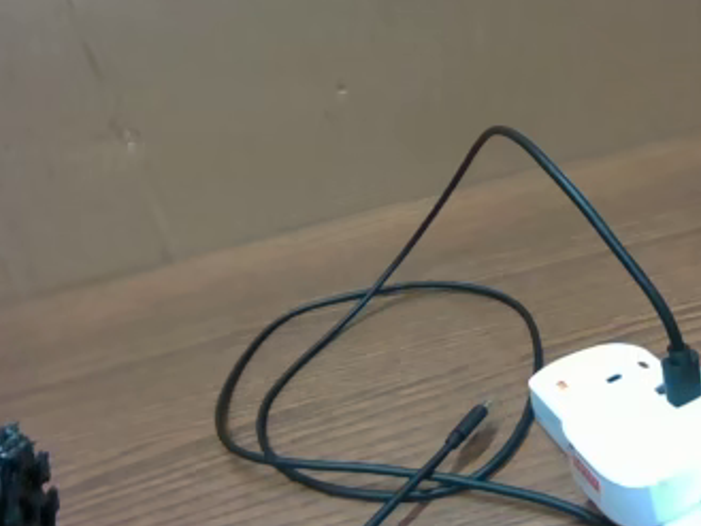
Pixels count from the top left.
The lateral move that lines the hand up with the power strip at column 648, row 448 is 93 mm to the right.
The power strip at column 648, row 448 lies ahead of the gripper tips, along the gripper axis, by 125 mm.
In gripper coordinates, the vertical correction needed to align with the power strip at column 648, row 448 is 112 mm down.
